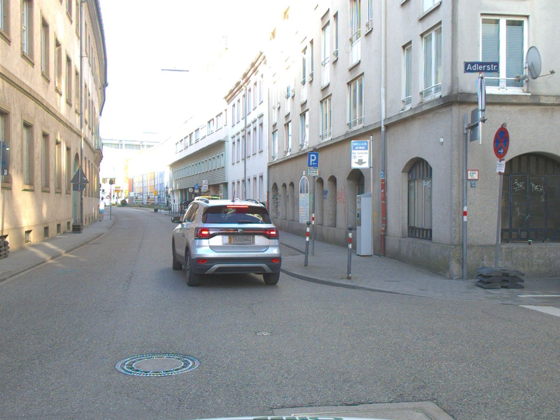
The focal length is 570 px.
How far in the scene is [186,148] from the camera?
69.4 meters

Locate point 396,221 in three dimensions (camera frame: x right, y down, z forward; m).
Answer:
(3.08, 0.29, 14.98)

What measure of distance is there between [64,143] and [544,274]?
21.8m

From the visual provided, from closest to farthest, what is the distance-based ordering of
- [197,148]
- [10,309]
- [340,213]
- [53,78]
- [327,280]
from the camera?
[10,309] < [327,280] < [340,213] < [53,78] < [197,148]

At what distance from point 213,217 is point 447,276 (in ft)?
16.9

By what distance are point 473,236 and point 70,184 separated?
22.1 m

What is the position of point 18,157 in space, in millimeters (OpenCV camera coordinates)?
(-8311, -1585, 17755)

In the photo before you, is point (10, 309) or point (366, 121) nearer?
point (10, 309)

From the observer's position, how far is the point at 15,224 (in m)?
17.5

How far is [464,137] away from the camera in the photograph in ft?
38.8

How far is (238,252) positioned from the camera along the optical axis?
987 cm

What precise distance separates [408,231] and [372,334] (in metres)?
8.44

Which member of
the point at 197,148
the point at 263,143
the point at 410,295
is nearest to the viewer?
the point at 410,295

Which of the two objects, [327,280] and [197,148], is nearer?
[327,280]

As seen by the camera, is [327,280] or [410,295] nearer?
[410,295]

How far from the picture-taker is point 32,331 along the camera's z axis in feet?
21.7

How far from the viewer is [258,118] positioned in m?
36.0

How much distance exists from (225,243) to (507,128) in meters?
5.65

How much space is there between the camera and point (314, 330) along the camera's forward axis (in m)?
6.63

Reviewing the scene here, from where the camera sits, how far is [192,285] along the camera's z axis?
10282 mm

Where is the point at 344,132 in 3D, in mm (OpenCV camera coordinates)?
(2177, -2507, 19132)

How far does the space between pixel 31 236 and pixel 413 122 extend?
13.8 m

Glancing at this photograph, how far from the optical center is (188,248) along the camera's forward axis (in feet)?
34.2
